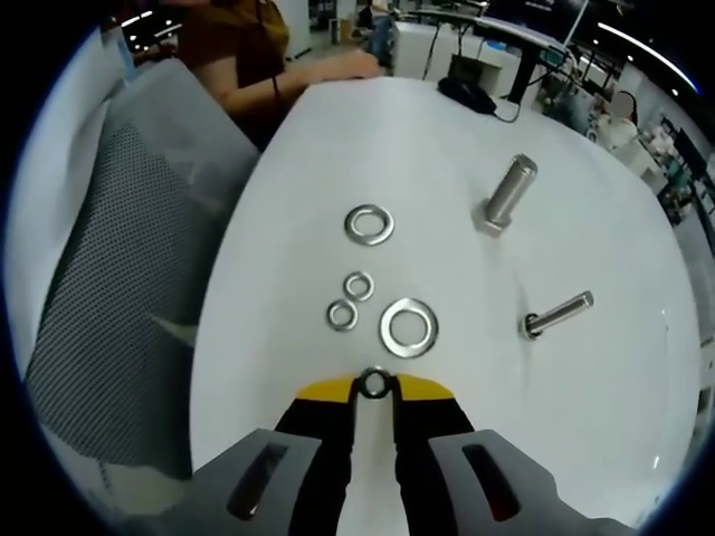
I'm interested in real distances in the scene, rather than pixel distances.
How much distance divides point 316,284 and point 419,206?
0.329ft

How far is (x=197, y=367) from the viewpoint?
0.398 feet

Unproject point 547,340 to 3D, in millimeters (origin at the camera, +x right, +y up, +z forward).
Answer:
(133, -50, 131)

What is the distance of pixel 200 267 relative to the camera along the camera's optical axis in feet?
0.601

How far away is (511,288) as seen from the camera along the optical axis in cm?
14.9

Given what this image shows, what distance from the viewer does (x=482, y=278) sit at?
0.153 meters

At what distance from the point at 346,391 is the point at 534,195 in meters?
0.251

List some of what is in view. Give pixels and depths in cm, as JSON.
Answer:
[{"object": "small silver steel washer", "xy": [377, 374], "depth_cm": 12.6}, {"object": "small upright steel bolt", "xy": [559, 314], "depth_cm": 10.2}]

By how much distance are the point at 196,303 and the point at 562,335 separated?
0.315 metres

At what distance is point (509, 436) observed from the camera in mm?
104

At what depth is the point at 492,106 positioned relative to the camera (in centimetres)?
26.8

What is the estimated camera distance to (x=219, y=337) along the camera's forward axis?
0.132 m

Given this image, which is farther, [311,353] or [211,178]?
[211,178]

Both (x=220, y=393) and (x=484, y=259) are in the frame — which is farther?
(x=484, y=259)

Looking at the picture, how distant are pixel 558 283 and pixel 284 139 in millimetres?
311

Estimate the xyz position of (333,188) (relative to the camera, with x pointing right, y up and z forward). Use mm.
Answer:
(-28, 71, 189)

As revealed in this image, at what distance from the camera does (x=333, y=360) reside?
5.09 inches
